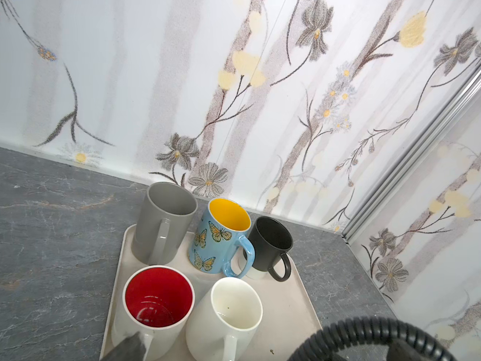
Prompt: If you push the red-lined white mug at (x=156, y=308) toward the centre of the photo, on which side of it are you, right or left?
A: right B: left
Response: B

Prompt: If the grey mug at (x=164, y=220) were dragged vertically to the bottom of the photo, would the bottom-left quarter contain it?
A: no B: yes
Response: B

